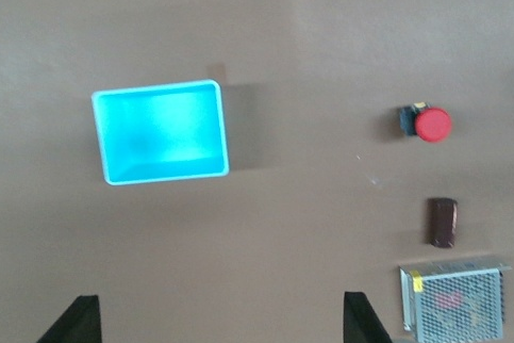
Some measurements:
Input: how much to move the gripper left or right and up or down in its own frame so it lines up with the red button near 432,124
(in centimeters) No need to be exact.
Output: Right by 21cm, up by 6cm.
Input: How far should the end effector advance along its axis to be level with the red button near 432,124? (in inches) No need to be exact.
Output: 12in.
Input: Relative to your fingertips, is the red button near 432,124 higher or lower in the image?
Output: Higher.
